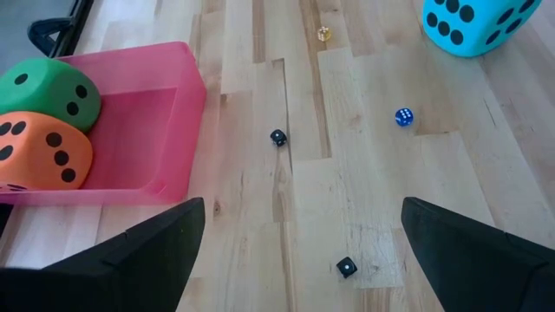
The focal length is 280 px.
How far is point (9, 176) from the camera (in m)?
0.276
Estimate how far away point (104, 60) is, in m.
0.355
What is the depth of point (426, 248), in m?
0.092
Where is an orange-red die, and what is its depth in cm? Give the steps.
Pixel: (45, 147)
Endpoints: (46, 115), (46, 189)
Size in pixels = 189 - 115 = 74 px
Physical size ≈ 8.1 cm
Distance from the camera = focal length · physical size / size in pixels = 280 · 8.1 / 74 = 30.6 cm
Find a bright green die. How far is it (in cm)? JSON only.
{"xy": [45, 87], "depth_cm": 32.1}
